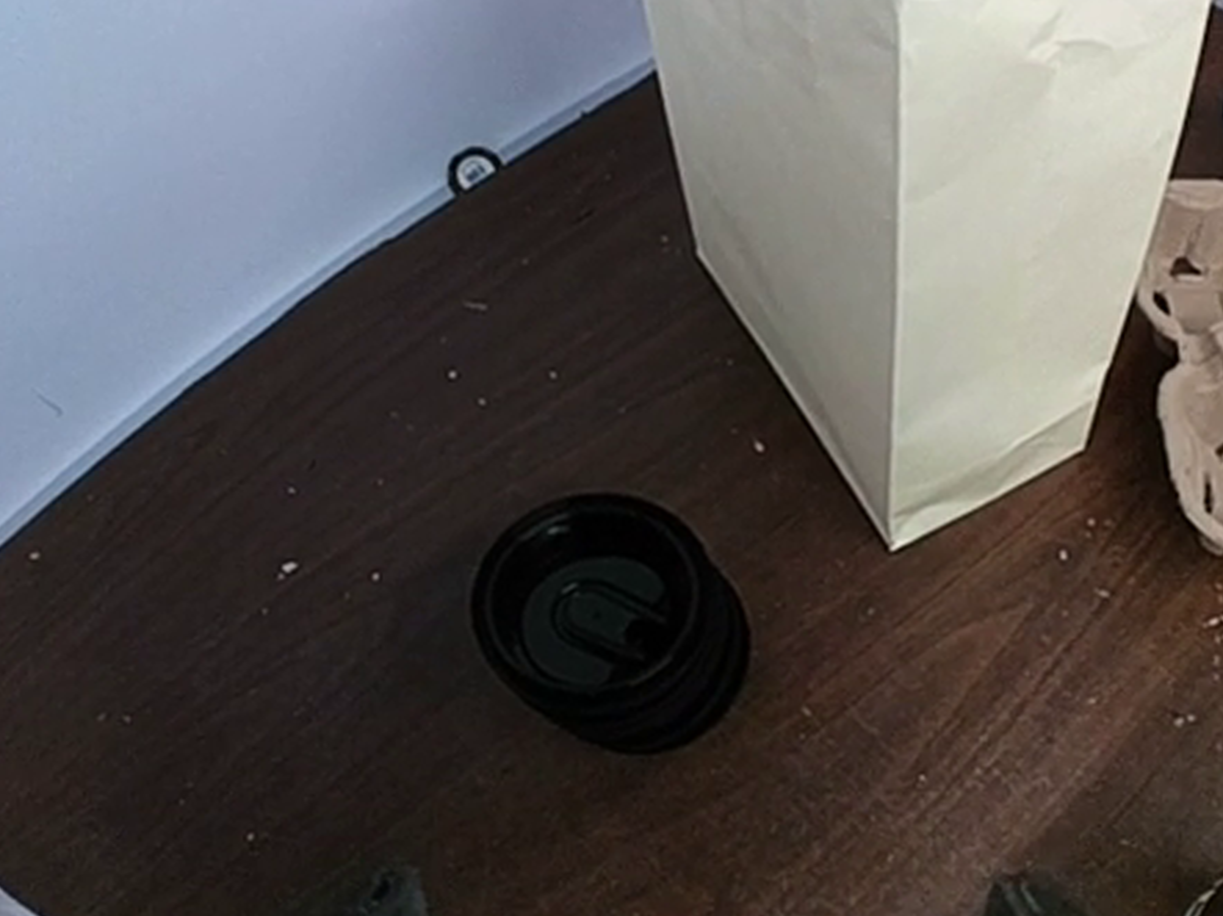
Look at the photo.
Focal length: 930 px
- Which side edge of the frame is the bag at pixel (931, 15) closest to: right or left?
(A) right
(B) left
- A
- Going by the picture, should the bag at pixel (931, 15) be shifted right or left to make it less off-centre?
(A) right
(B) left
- B
